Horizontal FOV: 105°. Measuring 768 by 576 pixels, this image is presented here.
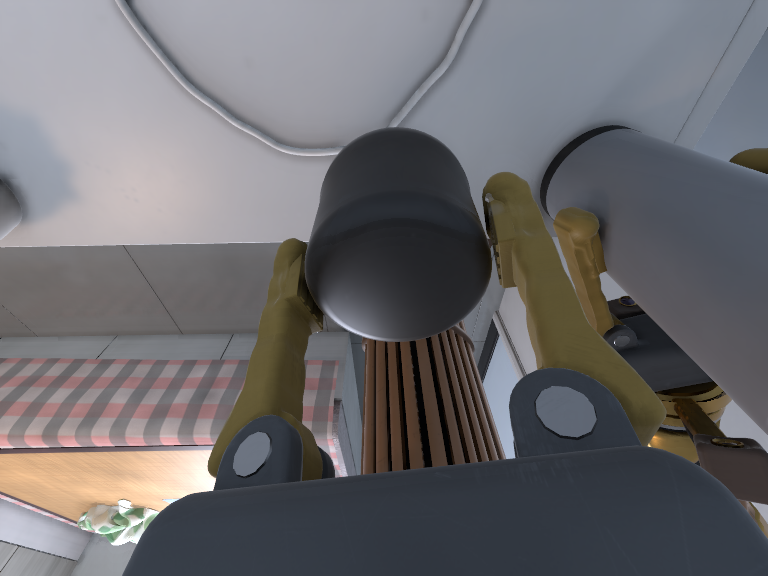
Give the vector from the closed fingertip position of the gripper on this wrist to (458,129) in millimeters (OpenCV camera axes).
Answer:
(49, -93, 82)

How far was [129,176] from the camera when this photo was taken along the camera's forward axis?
0.235 meters

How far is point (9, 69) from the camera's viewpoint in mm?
191

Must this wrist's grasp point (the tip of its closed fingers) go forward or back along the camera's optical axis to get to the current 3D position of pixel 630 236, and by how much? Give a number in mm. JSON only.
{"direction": "forward", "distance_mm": 19}

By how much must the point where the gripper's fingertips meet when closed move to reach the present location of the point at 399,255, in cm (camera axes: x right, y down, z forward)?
(0.0, 1.3, -3.9)

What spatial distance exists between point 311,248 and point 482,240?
56 millimetres

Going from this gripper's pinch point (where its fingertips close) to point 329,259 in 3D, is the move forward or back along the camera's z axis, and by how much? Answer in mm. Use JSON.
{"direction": "back", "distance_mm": 37}

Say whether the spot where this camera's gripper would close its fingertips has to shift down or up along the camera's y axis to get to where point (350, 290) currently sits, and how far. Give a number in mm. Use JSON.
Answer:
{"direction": "down", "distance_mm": 24}

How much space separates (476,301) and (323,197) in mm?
71

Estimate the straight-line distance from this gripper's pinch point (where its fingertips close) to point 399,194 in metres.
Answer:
0.047

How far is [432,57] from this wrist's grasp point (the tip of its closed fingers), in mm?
139

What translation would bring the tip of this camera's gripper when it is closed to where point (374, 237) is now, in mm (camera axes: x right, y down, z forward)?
(-8, 8, -43)

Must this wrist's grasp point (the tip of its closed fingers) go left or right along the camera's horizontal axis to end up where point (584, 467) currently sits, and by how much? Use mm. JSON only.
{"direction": "right", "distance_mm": 20}

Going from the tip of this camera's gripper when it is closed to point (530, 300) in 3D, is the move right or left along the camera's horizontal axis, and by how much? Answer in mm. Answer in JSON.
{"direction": "right", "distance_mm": 32}

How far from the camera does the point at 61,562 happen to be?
78.10 inches

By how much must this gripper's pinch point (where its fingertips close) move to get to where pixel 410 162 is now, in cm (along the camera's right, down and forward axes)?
(0.4, -2.1, -3.1)

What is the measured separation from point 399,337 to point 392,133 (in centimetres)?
8.5

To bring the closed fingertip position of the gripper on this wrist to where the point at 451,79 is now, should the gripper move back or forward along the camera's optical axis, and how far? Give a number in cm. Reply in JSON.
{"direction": "forward", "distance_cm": 6.3}

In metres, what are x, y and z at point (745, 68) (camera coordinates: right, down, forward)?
(0.574, -0.349, 0.468)

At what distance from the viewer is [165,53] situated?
7.35 inches
